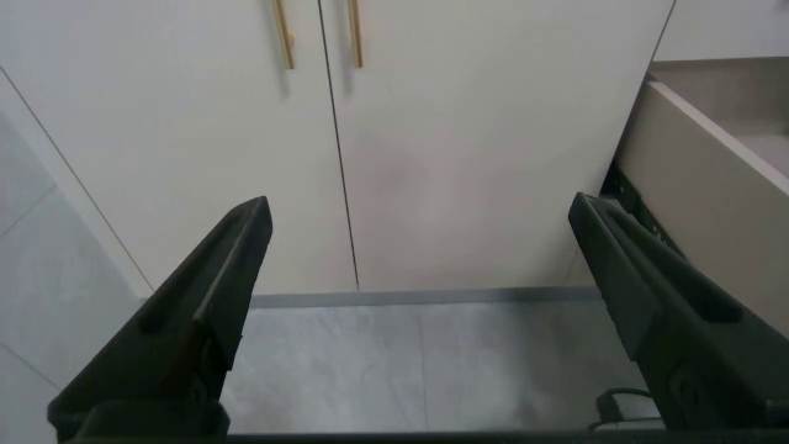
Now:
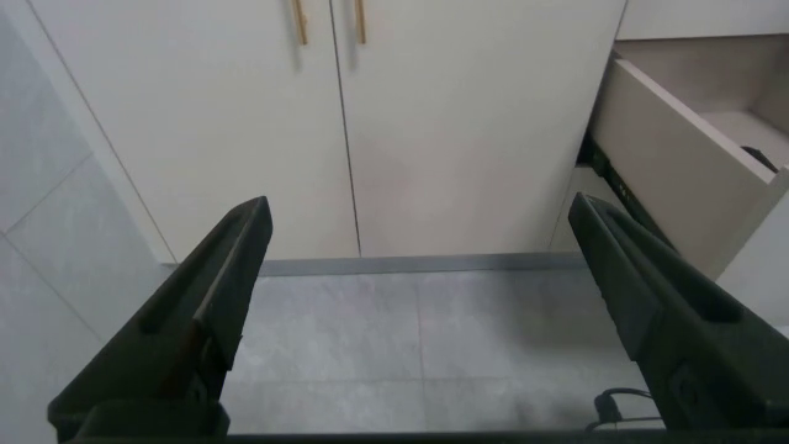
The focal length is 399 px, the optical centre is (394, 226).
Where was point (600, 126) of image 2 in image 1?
[630, 156]
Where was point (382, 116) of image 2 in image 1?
[382, 145]
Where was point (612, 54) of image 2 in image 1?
[647, 75]
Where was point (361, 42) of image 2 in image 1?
[358, 66]
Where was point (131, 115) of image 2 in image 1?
[96, 145]
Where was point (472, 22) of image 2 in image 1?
[487, 41]
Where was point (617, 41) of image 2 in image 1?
[653, 61]
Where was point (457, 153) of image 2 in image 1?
[467, 184]
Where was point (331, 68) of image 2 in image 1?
[322, 93]
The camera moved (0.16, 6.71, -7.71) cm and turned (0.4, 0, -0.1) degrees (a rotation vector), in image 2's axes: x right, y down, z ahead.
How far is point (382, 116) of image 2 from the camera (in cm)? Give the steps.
Same point in image 1: (382, 145)
Lens distortion: small
Without the rotation = (382, 145) rotated by (-0.4, 0, 0.1) degrees = (382, 148)
Disparity in y = 148 - 116 = 32 px
Pixels from centre = 148 - 226 = -78 px
Depth = (focal length × move down - pixels from centre × move ahead) / disparity = (399 × 6.71 - (-78) × (-7.71)) / 32 = (2677.29 - 601.38) / 32 = 2075.91 / 32 = 64.9 cm
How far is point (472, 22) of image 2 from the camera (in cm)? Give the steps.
Same point in image 1: (487, 41)
Lens distortion: small
Without the rotation = (487, 41) rotated by (-0.4, 0, 0.1) degrees = (487, 45)
Disparity in y = 45 - 22 = 23 px
Pixels from centre = 45 - 226 = -181 px
Depth = (focal length × move down - pixels from centre × move ahead) / disparity = (399 × 6.71 - (-181) × (-7.71)) / 23 = (2677.29 - 1395.51) / 23 = 1281.78 / 23 = 55.7 cm
